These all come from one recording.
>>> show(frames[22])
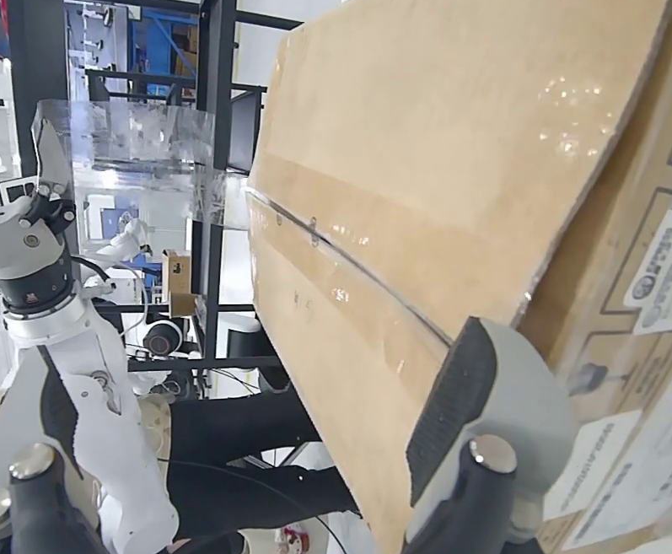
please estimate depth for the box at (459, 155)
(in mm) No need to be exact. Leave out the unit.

144

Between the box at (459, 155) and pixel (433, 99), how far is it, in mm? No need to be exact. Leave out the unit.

28

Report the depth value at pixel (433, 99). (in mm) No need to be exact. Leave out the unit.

157

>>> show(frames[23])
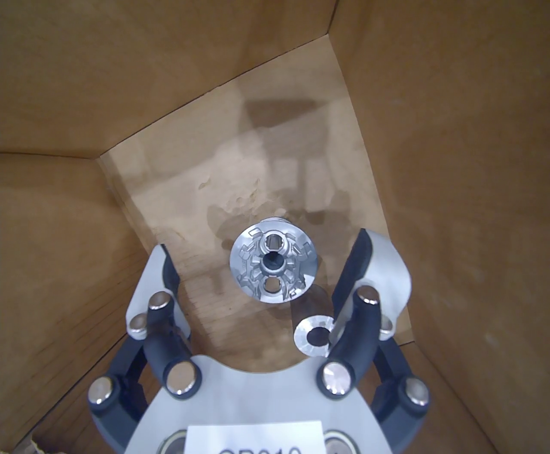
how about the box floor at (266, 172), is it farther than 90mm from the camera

Yes.

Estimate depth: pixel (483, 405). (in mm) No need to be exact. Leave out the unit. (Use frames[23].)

114

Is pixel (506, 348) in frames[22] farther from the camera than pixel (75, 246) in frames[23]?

No.

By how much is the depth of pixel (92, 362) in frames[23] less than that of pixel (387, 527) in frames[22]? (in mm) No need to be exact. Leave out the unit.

61

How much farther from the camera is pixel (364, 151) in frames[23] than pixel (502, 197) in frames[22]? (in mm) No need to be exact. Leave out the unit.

42

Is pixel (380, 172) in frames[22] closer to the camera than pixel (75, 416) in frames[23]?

No.

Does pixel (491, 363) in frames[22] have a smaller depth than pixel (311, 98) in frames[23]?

Yes.

